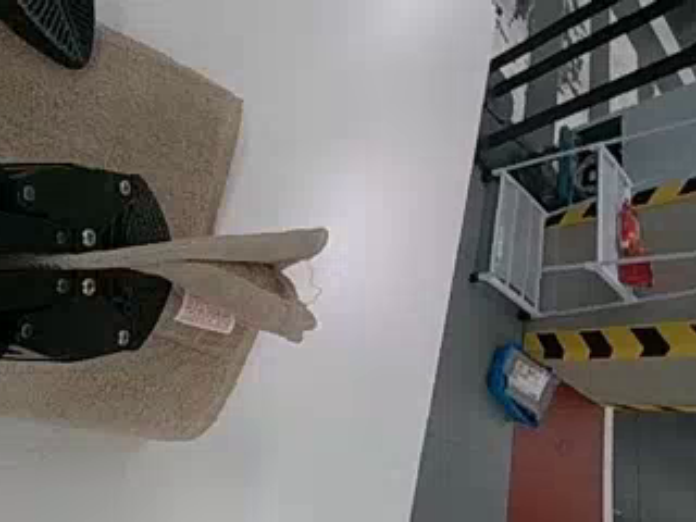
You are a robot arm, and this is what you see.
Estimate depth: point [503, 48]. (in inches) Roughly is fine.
Around 98 inches.
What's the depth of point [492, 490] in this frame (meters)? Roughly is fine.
Around 1.87 meters.
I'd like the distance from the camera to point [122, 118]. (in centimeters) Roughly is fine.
Around 28 centimeters.
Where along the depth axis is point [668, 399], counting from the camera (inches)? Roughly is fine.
Around 85 inches.
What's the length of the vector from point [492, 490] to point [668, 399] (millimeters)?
Around 956 millimeters.
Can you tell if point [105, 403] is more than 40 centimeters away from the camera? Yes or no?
No.
